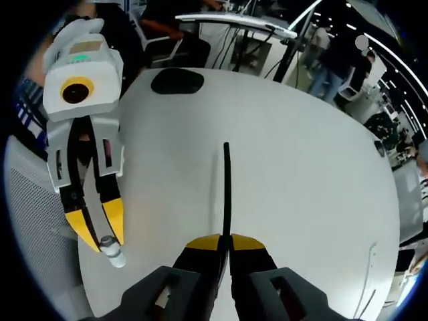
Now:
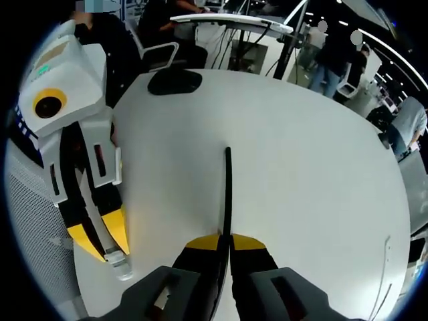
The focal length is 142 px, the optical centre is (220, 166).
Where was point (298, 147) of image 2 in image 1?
[291, 152]
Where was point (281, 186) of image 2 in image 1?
[271, 188]
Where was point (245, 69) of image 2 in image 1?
[247, 64]
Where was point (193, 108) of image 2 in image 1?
[194, 109]
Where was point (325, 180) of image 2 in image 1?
[314, 185]
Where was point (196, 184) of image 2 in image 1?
[194, 183]
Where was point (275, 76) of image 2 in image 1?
[275, 78]
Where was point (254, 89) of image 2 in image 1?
[254, 92]
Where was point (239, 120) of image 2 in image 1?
[237, 123]
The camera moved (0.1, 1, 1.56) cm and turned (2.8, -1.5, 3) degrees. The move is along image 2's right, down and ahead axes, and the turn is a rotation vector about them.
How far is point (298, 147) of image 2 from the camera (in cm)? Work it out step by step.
In image 1: (291, 152)
Lens distortion: too large to triangulate
Depth ≈ 18.4 cm
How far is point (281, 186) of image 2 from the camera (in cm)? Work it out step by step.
In image 1: (271, 188)
Lens distortion: too large to triangulate
Depth ≈ 15.1 cm
